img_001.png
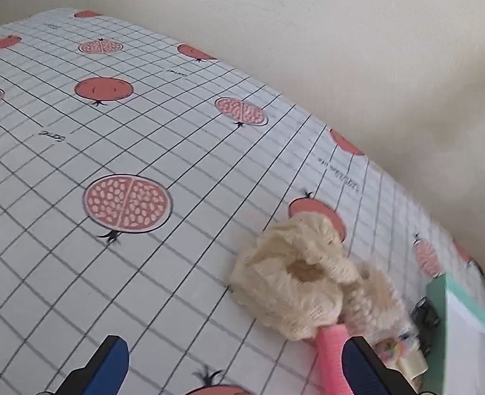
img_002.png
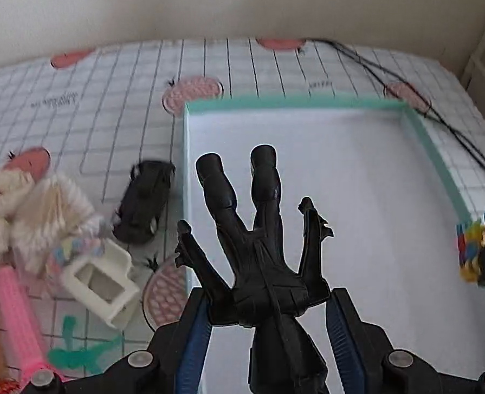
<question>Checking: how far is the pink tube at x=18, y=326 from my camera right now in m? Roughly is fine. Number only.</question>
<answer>0.19</answer>
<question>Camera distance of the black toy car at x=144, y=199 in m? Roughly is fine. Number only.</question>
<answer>0.25</answer>
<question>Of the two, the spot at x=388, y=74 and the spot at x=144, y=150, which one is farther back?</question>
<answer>spot at x=388, y=74</answer>
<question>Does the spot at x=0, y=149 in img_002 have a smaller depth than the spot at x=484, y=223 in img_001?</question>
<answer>yes</answer>
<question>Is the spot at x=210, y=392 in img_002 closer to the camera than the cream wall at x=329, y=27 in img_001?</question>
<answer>yes</answer>
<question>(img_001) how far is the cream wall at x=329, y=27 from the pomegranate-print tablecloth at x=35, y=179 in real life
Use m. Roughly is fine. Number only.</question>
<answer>0.44</answer>
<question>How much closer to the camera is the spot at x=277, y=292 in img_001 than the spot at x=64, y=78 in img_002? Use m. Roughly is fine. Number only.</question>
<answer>0.19</answer>
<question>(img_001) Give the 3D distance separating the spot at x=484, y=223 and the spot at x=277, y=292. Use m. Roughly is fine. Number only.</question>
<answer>0.54</answer>
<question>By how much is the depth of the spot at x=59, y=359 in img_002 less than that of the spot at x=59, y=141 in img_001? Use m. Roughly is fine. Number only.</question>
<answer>0.06</answer>
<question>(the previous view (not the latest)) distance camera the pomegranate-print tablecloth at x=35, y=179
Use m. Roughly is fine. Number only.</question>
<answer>0.20</answer>
